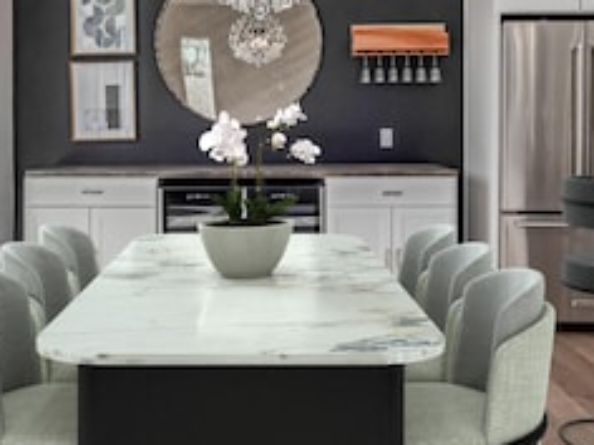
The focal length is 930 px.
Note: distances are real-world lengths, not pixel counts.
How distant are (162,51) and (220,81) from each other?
42 centimetres

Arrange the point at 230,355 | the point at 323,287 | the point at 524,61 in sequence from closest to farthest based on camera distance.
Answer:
the point at 230,355 < the point at 323,287 < the point at 524,61

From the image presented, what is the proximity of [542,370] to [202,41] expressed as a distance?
412 cm

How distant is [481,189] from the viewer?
558 centimetres

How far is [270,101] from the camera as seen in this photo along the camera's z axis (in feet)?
19.1

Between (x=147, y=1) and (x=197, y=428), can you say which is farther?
(x=147, y=1)

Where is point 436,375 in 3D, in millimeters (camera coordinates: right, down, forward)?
(388, 421, 2676)

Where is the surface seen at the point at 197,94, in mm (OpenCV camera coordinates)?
(-630, -819, 5831)

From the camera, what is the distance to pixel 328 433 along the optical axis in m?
1.91

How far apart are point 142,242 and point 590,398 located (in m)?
2.13

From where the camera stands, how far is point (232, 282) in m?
2.55

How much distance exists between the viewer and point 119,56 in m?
5.82

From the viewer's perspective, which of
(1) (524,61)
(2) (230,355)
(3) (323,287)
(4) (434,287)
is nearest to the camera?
(2) (230,355)

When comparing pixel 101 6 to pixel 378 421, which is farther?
pixel 101 6

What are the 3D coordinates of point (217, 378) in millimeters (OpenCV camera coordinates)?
(-159, 305, 1891)

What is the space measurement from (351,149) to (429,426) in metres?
3.91

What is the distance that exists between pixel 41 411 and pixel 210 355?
2.08 feet

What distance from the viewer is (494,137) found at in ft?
17.4

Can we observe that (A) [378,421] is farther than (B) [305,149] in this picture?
No

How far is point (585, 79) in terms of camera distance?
5.16 meters

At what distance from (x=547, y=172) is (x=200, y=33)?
2268mm

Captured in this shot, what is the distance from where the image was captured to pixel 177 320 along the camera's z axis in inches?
80.6

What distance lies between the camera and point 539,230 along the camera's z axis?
5283mm
